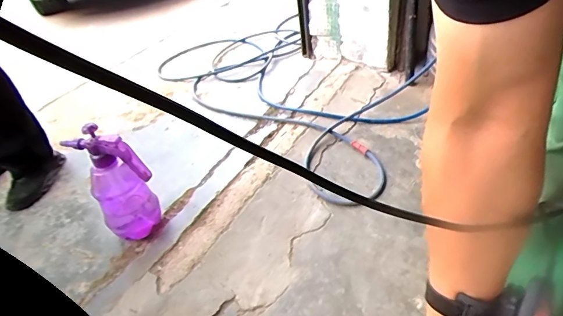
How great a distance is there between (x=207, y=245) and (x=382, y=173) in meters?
0.483

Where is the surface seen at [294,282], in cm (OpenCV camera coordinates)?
(2.6, 25.6, 81.3)

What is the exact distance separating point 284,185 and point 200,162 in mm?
264

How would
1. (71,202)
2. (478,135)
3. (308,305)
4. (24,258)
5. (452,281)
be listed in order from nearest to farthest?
(478,135) < (452,281) < (308,305) < (24,258) < (71,202)

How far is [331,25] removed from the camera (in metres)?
1.423

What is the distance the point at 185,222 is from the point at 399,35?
3.216 ft

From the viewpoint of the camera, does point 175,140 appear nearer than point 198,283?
No

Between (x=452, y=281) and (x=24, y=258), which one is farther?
(x=24, y=258)

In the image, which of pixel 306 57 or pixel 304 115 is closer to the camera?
pixel 304 115

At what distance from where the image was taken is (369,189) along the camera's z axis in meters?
1.004

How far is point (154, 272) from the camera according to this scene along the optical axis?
0.833m

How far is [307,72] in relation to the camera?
1.462 m

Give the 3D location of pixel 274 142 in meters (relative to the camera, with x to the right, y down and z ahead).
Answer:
(-0.019, -0.045, 1.149)

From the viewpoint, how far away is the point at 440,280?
14.44 inches

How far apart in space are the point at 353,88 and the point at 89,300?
3.216 ft

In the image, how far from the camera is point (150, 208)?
2.982 feet

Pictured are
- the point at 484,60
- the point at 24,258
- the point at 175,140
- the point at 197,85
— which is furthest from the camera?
the point at 197,85

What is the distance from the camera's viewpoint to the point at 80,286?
2.719ft

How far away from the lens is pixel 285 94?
135.6 centimetres

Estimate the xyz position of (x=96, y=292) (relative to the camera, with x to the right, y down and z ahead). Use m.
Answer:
(-0.382, 0.278, 0.817)

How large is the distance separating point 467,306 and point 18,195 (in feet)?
3.721

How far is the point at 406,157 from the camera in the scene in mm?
1091

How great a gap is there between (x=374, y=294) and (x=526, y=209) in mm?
514
